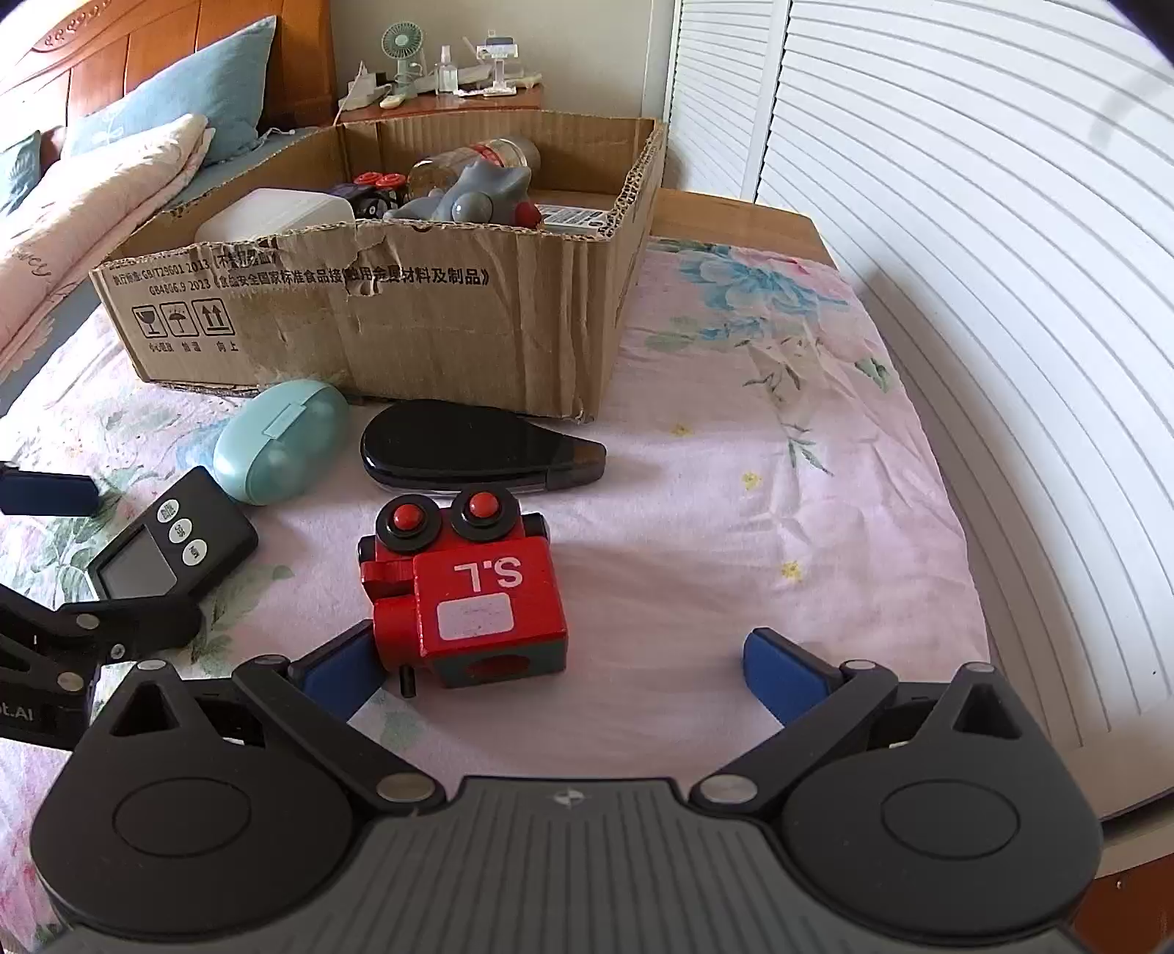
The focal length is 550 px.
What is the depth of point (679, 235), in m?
0.32
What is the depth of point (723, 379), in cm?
22.4
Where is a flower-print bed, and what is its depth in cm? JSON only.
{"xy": [770, 514], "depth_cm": 17.7}
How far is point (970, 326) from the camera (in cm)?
29.9
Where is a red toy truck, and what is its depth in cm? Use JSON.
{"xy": [470, 602], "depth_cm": 12.9}
